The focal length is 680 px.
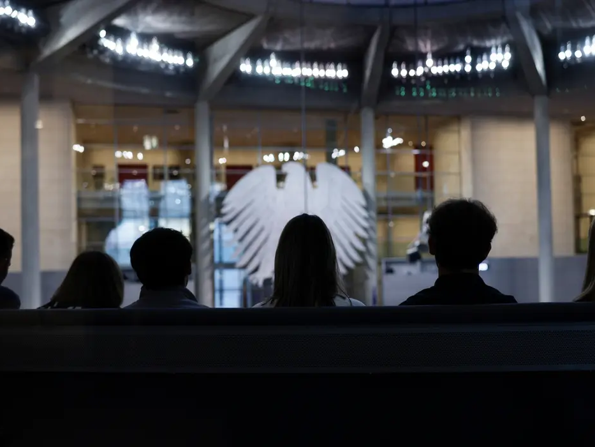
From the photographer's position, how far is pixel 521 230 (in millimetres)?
17536

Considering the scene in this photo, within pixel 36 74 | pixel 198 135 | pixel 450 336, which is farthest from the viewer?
pixel 198 135

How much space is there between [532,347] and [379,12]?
13.0 m

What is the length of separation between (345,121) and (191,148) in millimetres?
3757

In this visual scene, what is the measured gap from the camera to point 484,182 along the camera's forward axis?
17733 mm

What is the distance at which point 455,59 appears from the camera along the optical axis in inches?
625

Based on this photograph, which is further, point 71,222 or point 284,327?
point 71,222

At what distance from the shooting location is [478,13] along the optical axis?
45.8ft

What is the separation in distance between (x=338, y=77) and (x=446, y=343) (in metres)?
14.4

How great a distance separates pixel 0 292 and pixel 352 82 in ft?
44.6

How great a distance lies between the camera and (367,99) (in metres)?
16.0

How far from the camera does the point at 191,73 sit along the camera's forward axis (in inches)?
606

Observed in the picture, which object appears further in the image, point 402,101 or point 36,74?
point 402,101

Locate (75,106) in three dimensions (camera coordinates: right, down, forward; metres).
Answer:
(-4.99, -2.63, 15.23)

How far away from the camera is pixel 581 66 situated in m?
14.9

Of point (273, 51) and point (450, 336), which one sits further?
point (273, 51)

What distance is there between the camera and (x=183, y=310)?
6.42 ft

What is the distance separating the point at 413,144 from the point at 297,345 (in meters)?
15.6

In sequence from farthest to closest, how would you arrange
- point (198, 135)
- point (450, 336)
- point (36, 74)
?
point (198, 135) → point (36, 74) → point (450, 336)

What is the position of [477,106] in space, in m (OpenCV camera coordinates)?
(4.45, -2.90, 16.84)

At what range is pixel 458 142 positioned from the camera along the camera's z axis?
1753cm

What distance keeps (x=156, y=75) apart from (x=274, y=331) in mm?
13837

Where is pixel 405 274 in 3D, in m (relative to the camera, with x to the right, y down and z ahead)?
(2.52, 1.19, 15.80)
